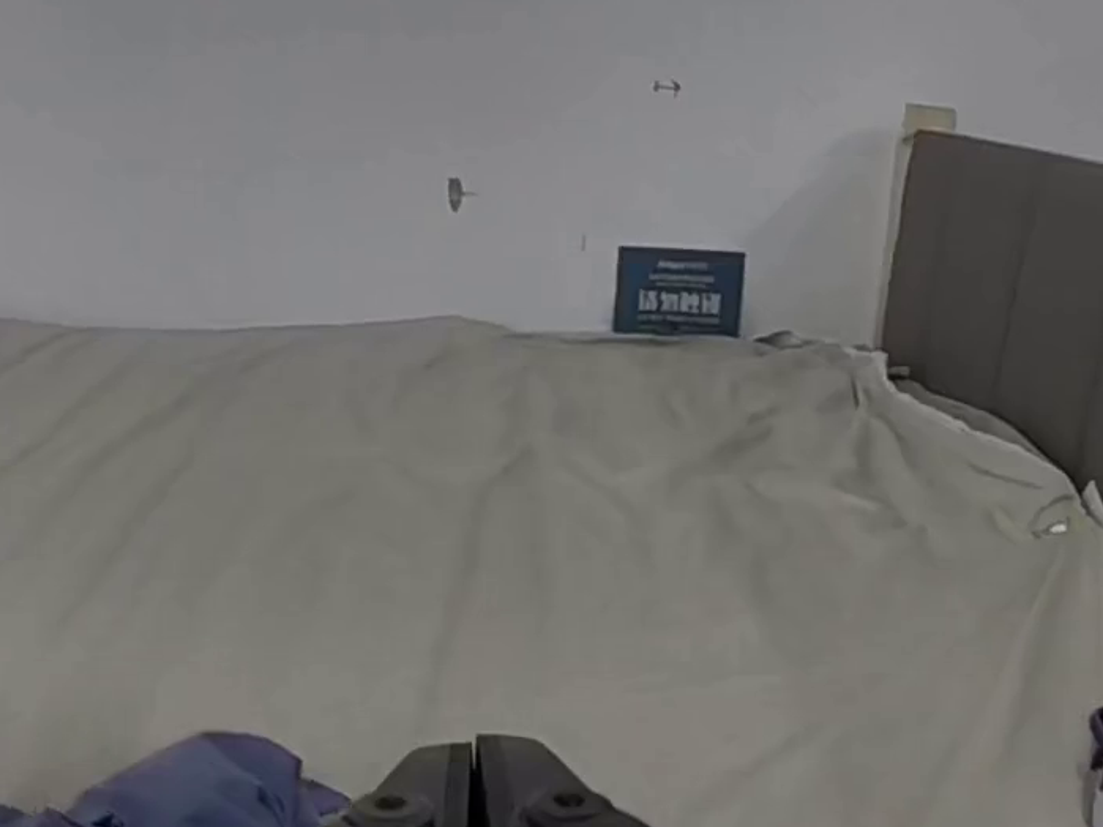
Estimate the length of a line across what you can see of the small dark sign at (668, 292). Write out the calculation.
Real span ≈ 17.6 cm
Opposite edges: (615, 289), (740, 296)
Span in the image = sqrt((740 - 615)^2 + (296 - 289)^2) = 125 px
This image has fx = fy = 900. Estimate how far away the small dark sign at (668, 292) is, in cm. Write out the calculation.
Depth = focal length * real span / span in the image = 900 * 17.6 / 125 = 126.7 cm
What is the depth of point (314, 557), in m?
0.606
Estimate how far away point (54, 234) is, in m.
1.171
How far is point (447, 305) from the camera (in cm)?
121.2
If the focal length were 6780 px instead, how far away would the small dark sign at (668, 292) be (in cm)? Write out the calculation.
Depth = focal length * real span / span in the image = 6780 * 17.6 / 125 = 954.6 cm
